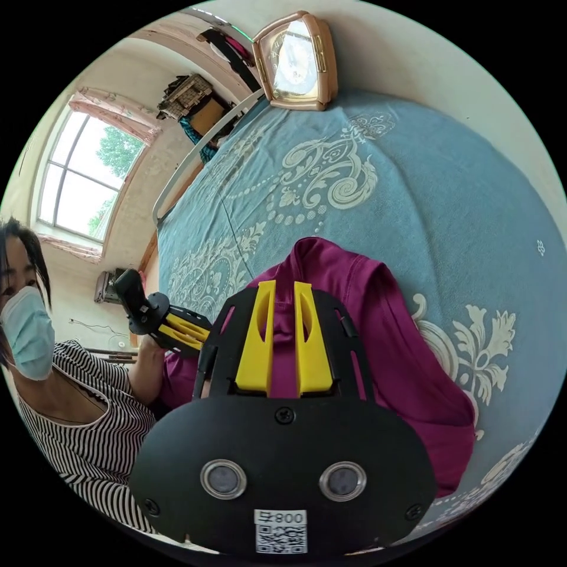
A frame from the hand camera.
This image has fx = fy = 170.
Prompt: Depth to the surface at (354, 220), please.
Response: Approx. 0.257 metres.

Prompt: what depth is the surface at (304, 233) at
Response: Approx. 0.310 metres.

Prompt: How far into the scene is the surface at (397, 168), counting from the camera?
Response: Approx. 0.216 metres.

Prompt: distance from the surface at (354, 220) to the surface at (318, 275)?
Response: Approx. 0.117 metres.

